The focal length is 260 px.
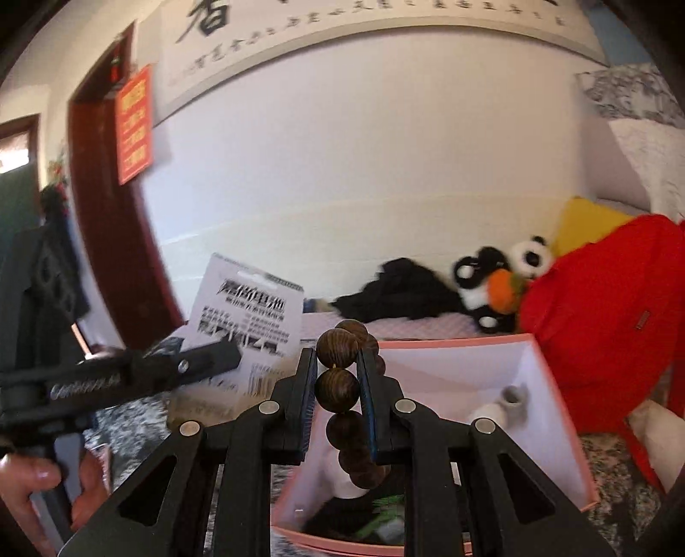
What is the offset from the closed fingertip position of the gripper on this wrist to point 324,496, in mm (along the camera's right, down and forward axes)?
(-17, 245, 152)

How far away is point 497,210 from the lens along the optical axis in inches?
24.96

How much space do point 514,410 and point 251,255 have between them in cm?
86.5

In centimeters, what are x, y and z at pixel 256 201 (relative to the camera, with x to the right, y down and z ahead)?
(-25.8, -29.0, 79.4)

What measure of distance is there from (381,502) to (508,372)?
0.308m

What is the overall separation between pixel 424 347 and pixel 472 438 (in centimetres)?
35.3

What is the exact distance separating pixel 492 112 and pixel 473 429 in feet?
2.638

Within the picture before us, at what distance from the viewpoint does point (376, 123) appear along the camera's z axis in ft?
2.021

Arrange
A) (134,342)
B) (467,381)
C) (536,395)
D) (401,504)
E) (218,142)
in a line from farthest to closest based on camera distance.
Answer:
(134,342)
(218,142)
(467,381)
(536,395)
(401,504)

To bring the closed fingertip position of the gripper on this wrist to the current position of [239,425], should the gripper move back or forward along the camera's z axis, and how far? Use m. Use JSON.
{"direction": "back", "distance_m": 0.060}

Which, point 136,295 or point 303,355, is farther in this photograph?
point 136,295

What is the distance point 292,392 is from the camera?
0.090 metres

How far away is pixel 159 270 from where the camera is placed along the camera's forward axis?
103.3 cm

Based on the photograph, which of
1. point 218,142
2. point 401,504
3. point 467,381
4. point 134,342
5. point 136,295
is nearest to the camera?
point 401,504

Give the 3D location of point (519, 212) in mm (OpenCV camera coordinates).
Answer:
(541, -233, 615)

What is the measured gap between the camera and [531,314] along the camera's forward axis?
0.386 meters

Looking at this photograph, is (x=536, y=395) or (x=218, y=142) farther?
(x=218, y=142)

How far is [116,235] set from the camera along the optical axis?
1072mm

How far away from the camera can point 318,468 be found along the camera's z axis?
0.309 metres

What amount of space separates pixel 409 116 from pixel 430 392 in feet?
2.226

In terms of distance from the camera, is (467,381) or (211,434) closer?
(211,434)

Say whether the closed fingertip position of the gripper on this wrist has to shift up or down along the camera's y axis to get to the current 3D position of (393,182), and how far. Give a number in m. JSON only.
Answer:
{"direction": "up", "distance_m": 0.338}

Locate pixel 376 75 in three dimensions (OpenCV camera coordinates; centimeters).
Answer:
(11.3, -60.3, 54.9)

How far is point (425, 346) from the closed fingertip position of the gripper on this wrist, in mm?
310

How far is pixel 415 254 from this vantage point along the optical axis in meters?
0.754

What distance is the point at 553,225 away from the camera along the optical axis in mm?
594

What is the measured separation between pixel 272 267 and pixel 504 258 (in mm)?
717
